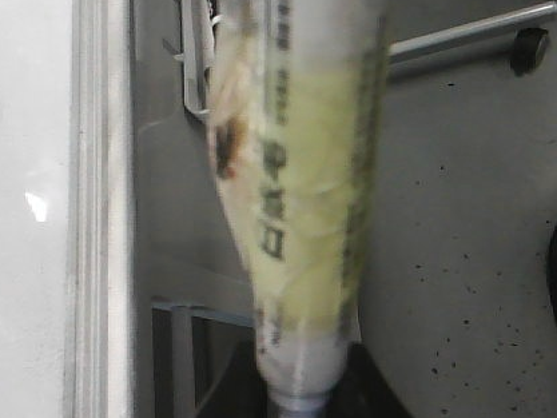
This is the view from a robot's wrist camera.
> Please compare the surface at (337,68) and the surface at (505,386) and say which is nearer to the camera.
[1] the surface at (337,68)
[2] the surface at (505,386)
[1] the surface at (337,68)
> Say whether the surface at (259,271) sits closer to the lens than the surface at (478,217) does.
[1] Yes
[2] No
[1] Yes
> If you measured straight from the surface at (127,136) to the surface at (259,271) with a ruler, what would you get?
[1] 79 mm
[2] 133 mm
[2] 133 mm
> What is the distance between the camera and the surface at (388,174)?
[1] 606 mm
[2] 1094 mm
[2] 1094 mm
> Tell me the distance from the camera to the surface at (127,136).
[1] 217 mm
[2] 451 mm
[1] 217 mm
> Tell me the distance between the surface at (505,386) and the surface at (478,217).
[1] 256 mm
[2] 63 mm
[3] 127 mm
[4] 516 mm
[1] 256 mm
